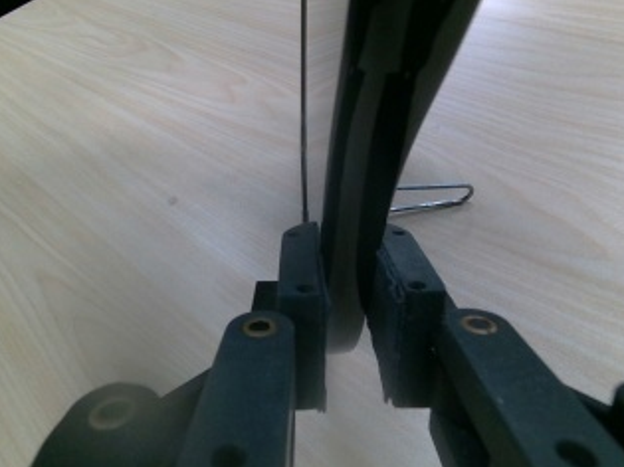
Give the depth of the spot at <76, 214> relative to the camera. 25.9 centimeters.
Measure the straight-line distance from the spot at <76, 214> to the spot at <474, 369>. 26.0 centimeters.
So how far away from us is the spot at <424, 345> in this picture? 7.9 centimeters.
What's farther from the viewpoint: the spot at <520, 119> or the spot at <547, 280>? The spot at <520, 119>.
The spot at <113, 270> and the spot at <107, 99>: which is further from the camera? The spot at <107, 99>.
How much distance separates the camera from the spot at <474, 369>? 6.1 centimeters.
